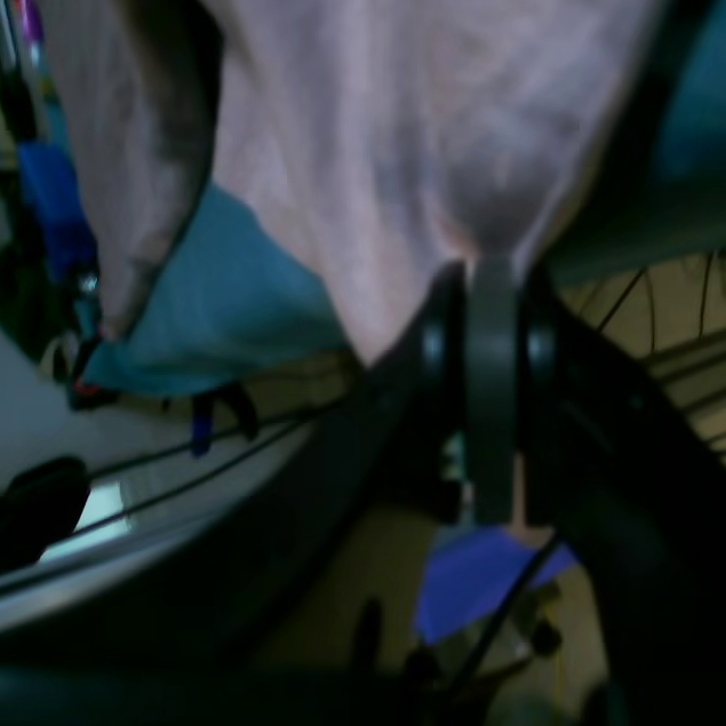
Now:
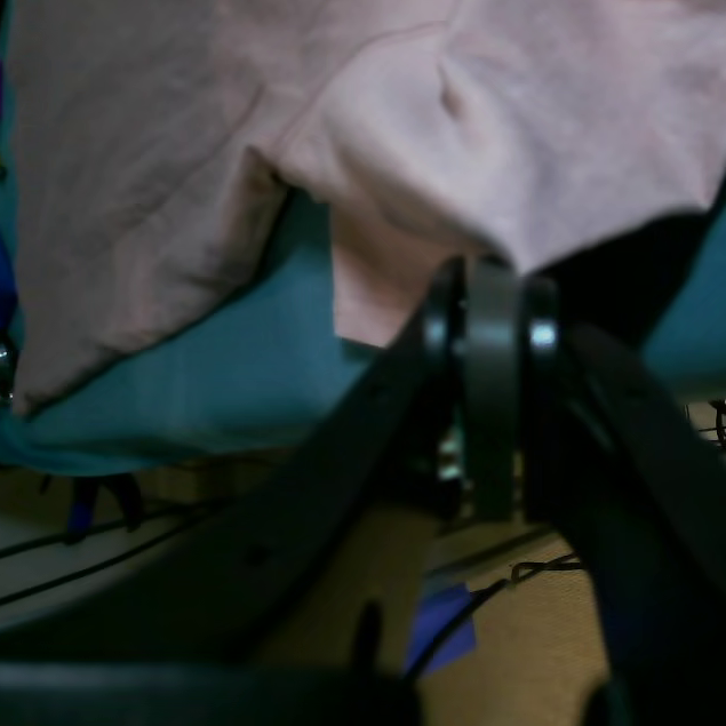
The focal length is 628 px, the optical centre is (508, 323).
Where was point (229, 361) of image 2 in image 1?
[223, 257]
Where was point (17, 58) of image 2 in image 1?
out of view
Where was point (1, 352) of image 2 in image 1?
[91, 281]
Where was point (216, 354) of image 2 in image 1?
[213, 251]
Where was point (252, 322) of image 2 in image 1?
[229, 203]
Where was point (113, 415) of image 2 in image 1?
[167, 334]
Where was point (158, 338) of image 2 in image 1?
[171, 243]
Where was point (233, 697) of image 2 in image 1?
on the gripper
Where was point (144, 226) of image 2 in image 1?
[130, 113]
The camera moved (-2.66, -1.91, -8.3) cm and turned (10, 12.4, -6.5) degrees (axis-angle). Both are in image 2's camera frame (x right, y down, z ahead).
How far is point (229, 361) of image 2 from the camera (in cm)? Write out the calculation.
Match in image 1: (223, 257)
Lens distortion: small
Corrected for the turn = (223, 257) rotated by (-10, -12.4, 6.5) degrees = (46, 321)
Parallax in x = 46 - 229 = -183 px
Pixels from centre = 46 - 508 = -462 px
Depth = (focal length * move right - pixels from centre * move ahead) / parallax = (628 * (-2.66) - (-462) * (-8.3)) / (-183) = (-1670.48 - 3834.6) / (-183) = -5505.08 / (-183) = 30.1 cm
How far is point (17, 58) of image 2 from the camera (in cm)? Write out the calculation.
Match in image 1: out of view, so can't triangulate
Depth by eye: about 50.8 cm
